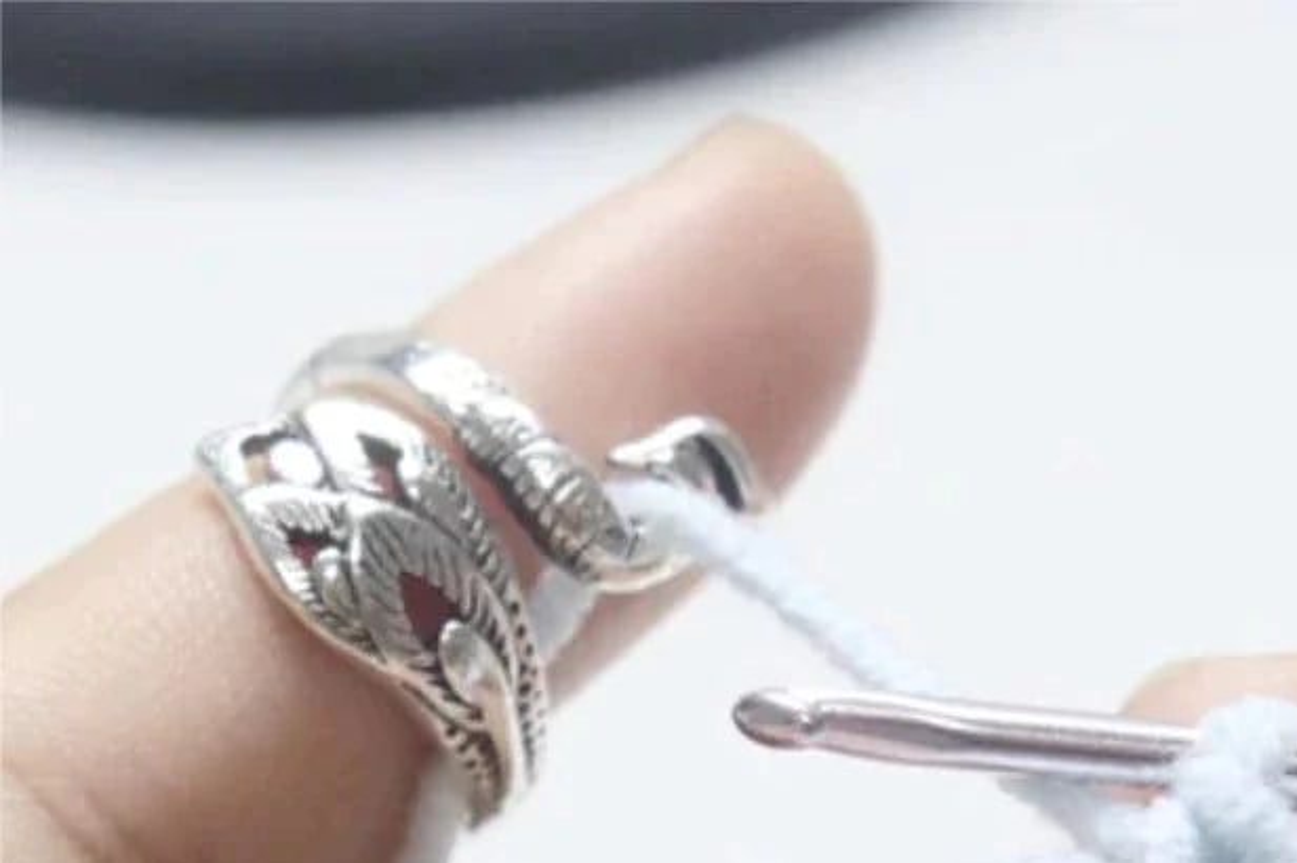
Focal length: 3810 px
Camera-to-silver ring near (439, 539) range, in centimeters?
17.0 cm
